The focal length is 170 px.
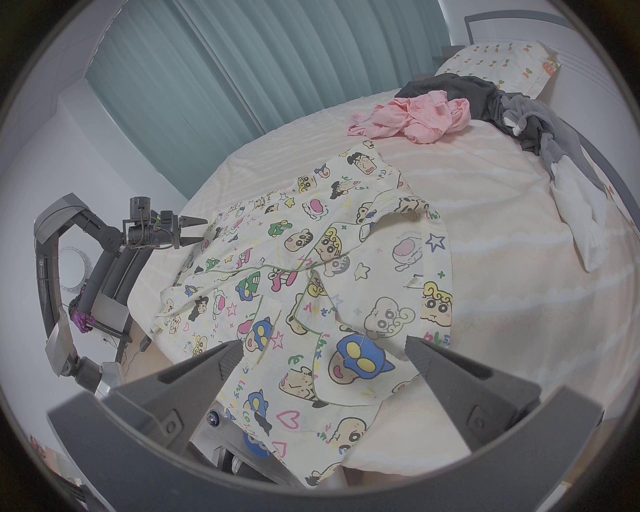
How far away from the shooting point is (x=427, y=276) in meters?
0.166

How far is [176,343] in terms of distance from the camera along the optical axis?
0.885ft

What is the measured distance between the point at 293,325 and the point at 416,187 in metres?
0.271

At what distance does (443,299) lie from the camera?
0.478 ft

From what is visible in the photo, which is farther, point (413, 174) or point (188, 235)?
point (188, 235)

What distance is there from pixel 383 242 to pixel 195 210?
0.890 metres

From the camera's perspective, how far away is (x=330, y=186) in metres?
0.311

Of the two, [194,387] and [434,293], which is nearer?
[194,387]

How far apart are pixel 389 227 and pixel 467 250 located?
101 millimetres

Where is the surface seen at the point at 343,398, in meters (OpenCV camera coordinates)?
(0.020, 0.122, 0.121)

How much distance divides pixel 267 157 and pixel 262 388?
0.801 m

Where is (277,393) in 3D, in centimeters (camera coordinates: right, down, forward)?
(-4.4, 14.4, 14.9)

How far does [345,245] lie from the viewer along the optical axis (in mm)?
232

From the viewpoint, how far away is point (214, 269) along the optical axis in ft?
1.077

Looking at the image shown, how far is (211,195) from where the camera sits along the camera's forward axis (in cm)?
74.6

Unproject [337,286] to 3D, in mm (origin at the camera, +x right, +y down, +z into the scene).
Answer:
(22, 37, 210)

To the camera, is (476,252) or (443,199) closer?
(476,252)

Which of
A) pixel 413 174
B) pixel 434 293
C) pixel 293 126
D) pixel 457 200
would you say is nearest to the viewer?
pixel 434 293

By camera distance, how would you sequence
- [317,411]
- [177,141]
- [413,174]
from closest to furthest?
[317,411]
[413,174]
[177,141]

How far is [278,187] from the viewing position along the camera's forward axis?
1.433 feet

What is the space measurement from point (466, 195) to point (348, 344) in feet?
0.846

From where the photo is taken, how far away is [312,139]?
58.9 centimetres

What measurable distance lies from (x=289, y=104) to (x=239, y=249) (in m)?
1.439
